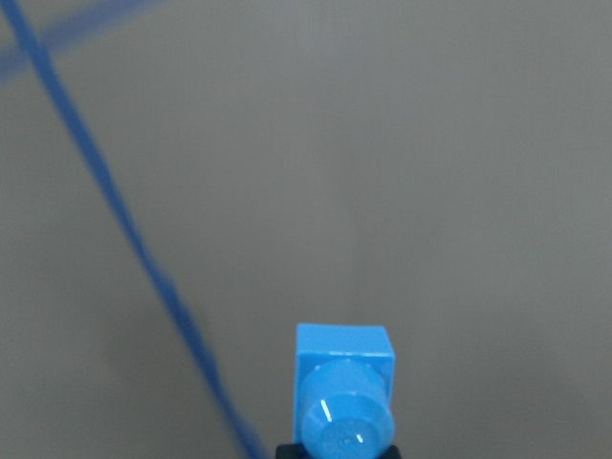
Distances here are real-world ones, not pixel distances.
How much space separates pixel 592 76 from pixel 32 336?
0.354m

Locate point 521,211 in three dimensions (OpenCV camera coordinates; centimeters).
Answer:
(12.8, -1.2, 26.5)

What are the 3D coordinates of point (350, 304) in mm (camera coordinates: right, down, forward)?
(25, 41, 251)

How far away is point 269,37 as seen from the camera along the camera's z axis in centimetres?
25.4

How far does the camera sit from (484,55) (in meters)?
0.265

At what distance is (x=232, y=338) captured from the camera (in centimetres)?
24.2

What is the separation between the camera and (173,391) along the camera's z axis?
237 millimetres

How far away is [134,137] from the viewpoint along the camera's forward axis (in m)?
0.242

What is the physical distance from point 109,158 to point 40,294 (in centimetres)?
7.9

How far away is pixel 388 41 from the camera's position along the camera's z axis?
0.853 ft

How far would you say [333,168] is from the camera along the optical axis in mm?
254

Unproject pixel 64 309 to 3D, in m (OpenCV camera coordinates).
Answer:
(-0.126, 0.040, 0.232)

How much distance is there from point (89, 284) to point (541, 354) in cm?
25.9

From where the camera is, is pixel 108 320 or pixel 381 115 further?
pixel 381 115

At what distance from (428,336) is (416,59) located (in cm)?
16.1

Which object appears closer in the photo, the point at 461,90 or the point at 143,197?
the point at 143,197

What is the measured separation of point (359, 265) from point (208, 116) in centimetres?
11.9

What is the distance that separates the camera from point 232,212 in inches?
9.69

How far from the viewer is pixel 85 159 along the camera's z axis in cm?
23.8

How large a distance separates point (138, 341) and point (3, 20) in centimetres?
18.6
